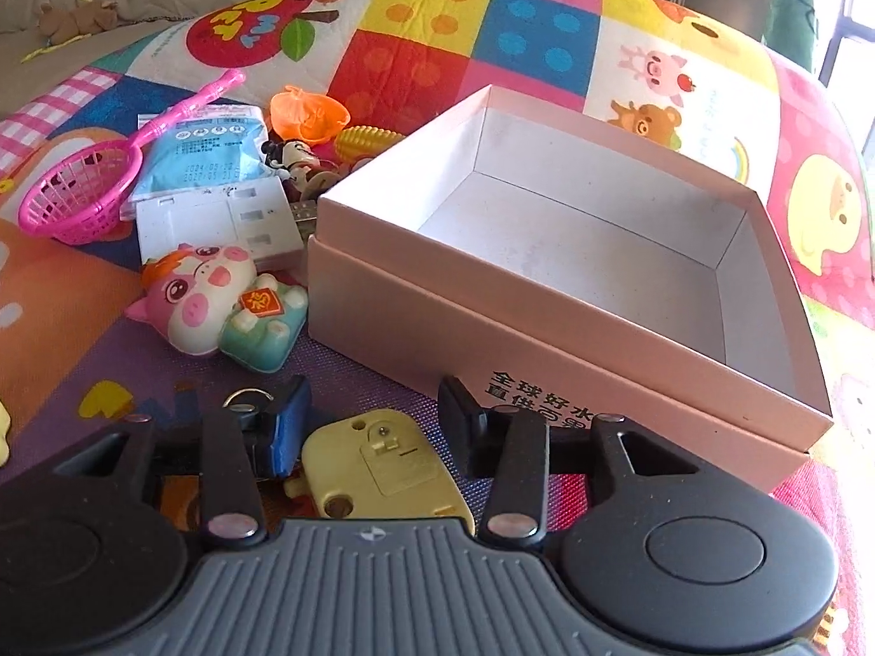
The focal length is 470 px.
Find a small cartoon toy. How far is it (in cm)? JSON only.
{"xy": [262, 330], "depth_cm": 16.1}
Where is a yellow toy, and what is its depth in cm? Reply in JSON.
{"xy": [361, 141], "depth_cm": 29.2}
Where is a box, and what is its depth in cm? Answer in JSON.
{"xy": [527, 249], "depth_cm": 25.4}
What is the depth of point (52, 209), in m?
0.23
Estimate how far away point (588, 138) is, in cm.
26.4
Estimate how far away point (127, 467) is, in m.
0.07
